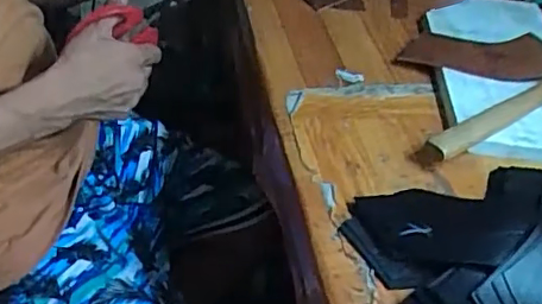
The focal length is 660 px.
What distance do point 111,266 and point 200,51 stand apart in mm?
565

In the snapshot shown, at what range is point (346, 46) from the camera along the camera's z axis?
0.80 metres

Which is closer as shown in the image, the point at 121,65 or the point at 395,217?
the point at 395,217

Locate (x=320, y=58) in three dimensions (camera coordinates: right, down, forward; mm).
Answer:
(60, -115, 823)

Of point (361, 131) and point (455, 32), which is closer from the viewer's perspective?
point (361, 131)

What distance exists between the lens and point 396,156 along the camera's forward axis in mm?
611

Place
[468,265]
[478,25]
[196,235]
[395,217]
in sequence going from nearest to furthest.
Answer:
1. [468,265]
2. [395,217]
3. [478,25]
4. [196,235]

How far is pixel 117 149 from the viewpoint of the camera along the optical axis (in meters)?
0.87

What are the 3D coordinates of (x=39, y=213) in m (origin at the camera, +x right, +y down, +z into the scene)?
(-0.260, 0.069, 0.732)

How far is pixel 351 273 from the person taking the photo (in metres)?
0.51

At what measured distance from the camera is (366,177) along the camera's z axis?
59.0 centimetres

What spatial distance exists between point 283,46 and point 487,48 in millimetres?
244

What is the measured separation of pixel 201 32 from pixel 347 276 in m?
0.76

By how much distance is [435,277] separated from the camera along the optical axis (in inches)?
19.20

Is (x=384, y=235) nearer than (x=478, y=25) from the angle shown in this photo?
Yes

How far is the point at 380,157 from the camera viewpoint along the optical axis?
0.61 m

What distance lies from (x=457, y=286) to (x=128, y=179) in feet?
1.69

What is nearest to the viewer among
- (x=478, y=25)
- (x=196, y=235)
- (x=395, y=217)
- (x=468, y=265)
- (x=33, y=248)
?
(x=468, y=265)

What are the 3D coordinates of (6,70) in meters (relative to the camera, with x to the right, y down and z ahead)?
(-0.282, -0.087, 0.693)

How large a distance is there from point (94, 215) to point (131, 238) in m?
0.06

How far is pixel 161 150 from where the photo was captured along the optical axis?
2.941 feet

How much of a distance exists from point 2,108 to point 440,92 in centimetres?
44.2

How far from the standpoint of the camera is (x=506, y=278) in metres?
0.47
